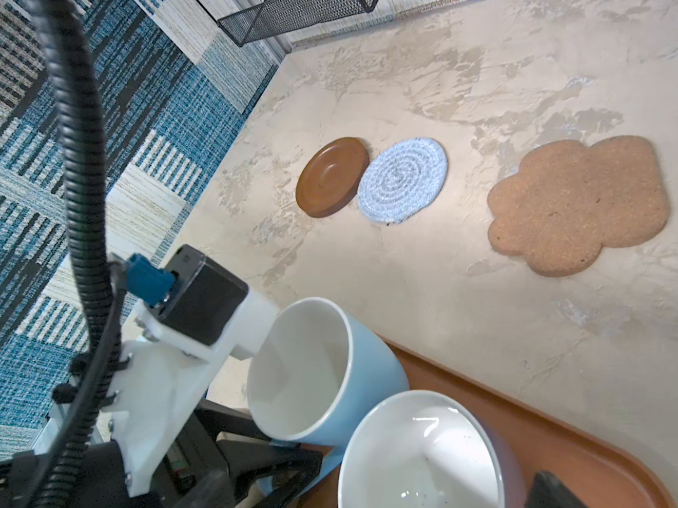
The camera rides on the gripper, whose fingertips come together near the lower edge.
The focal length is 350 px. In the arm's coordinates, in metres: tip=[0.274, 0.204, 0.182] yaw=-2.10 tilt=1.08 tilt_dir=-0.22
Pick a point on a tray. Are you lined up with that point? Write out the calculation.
Tray: pixel (606, 476)
Where the gripper would land if it went straight down: (508, 506)
Gap right in the image ≈ 0.058 m
Gap up in the image ≈ 0.012 m
Image right, in the arm's axes = (cos(yaw), sin(yaw)) = (cos(-2.10), sin(-2.10)) = (-0.505, -0.863)
Image up, in the arm's axes = (-sin(yaw), cos(yaw)) = (0.863, -0.505)
Move = gap right × image right + gap up × image up = 0.058 × (-0.505, -0.863) + 0.012 × (0.863, -0.505) = (-0.019, -0.056) m
Goal = tip + move = (0.274, 0.204) + (-0.019, -0.056) = (0.255, 0.148) m
Length of the move = √((-0.019)² + (-0.056)²) = 0.059 m
Lined up (within 0.02 m)? 0.059 ≥ 0.02, so no
